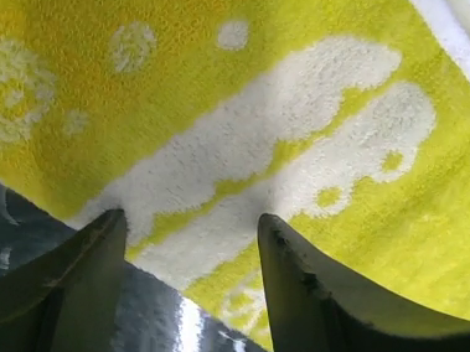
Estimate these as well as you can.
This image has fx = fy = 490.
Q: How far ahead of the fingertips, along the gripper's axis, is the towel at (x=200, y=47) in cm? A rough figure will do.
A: about 2 centimetres
